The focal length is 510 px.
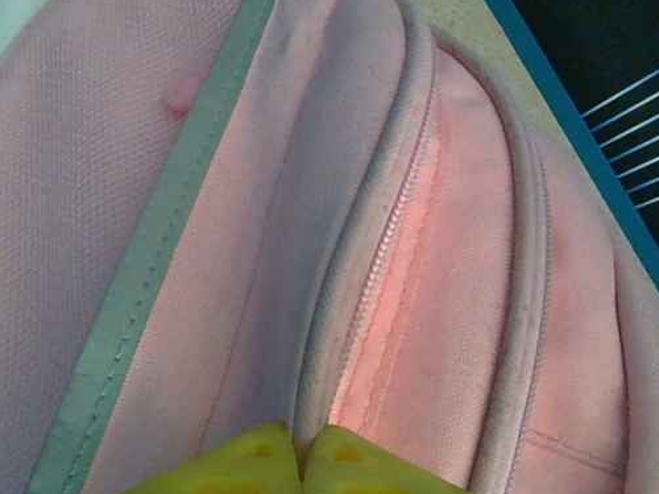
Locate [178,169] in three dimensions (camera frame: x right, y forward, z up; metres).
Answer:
(-0.039, 0.132, 0.020)

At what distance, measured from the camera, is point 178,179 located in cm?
13.1

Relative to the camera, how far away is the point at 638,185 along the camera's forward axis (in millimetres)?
549

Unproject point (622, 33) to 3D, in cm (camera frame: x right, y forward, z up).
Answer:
(27.7, 51.1, 20.2)

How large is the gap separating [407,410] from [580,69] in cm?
54.4

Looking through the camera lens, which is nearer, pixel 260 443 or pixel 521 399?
pixel 260 443

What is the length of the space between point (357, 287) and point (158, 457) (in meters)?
0.058

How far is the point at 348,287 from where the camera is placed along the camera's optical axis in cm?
9.7

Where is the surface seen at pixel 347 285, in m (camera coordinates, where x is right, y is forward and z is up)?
(0.003, 0.097, -0.007)

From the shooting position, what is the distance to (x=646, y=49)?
50.2cm

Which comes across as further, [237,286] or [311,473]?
[237,286]

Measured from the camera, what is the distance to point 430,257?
12.6cm

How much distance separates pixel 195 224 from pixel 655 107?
0.533 meters

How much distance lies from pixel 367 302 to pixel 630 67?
0.536 meters

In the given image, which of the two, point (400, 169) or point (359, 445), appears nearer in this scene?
point (359, 445)

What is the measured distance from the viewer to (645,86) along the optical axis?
0.514 meters

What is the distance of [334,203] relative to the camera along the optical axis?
0.111 metres

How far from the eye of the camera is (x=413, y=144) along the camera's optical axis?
112 mm

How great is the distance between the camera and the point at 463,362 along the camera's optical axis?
11.6 centimetres

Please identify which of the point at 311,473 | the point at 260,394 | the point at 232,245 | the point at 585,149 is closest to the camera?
the point at 311,473

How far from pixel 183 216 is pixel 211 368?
0.038 m

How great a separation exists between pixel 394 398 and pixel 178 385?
4.9 centimetres

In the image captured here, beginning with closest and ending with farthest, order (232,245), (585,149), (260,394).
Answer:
1. (260,394)
2. (232,245)
3. (585,149)
